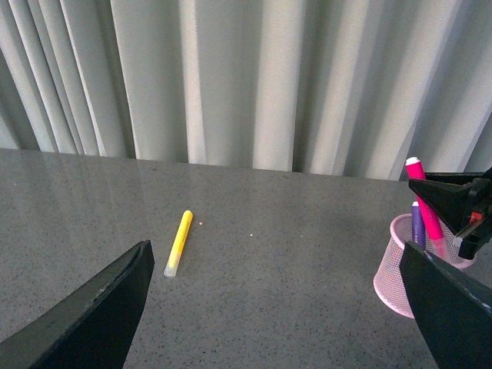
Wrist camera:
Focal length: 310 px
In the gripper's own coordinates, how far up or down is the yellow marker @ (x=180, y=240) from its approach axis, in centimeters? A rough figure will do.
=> Move 22 cm down.
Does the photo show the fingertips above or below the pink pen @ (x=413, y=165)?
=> In the photo, the fingertips are below the pink pen @ (x=413, y=165).
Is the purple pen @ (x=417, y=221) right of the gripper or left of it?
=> Right, that's it.
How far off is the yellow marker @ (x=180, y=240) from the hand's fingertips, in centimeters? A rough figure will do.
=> I estimate 37 cm.
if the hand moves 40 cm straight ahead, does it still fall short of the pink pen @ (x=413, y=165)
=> no
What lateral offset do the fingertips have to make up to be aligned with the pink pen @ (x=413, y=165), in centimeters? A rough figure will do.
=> 17 cm to the right or so.
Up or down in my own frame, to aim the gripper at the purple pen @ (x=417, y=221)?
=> Shift down.
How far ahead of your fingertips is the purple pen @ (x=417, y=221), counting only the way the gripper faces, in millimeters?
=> 216 mm in the pointing direction.
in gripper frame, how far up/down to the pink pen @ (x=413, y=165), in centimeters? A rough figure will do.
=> The gripper should go 7 cm down.
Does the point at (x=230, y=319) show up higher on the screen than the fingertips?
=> No.
